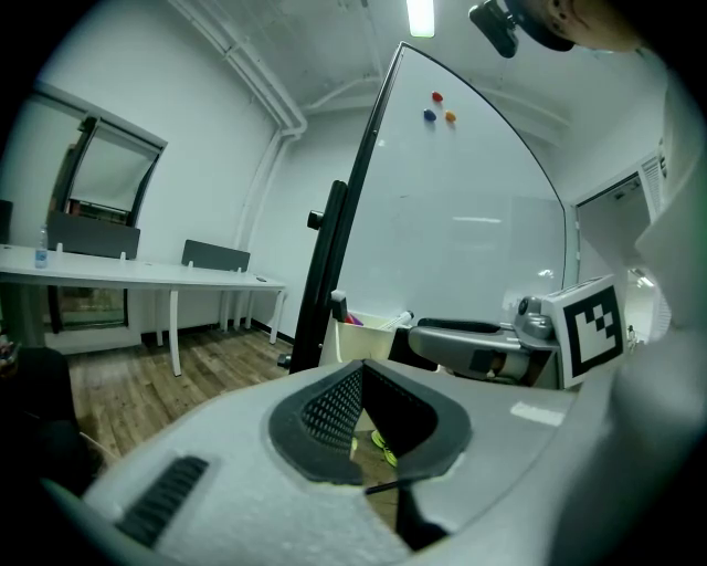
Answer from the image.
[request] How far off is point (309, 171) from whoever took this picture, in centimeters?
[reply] 183.0 centimeters
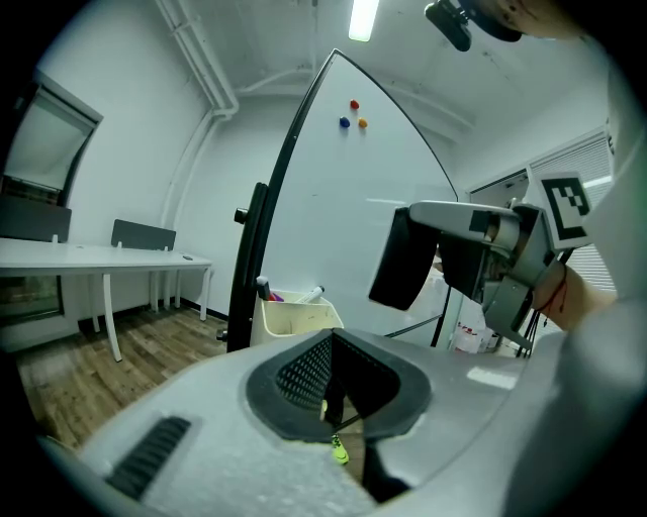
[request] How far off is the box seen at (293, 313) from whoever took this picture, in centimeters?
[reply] 22.3 centimeters
